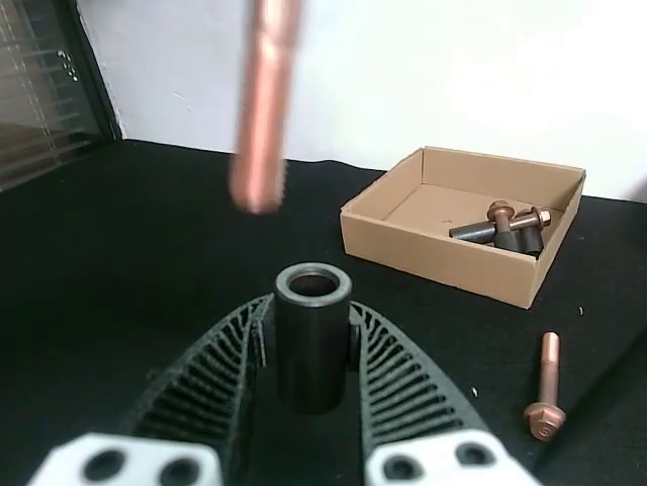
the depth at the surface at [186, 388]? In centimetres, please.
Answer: 9.1 centimetres.
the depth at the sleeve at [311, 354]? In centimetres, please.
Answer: 11.9 centimetres.
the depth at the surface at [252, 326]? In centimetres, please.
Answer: 11.5 centimetres.
